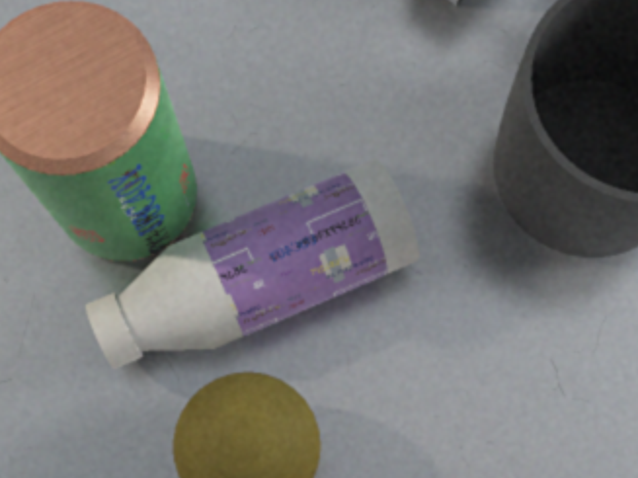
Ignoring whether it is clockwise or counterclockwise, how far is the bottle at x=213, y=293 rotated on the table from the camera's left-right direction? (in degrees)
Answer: 24
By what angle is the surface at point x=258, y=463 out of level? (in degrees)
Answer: 22
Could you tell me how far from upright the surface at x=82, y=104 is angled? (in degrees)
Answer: 90
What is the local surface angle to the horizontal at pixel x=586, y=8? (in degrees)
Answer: 89
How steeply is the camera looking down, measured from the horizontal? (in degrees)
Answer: 73
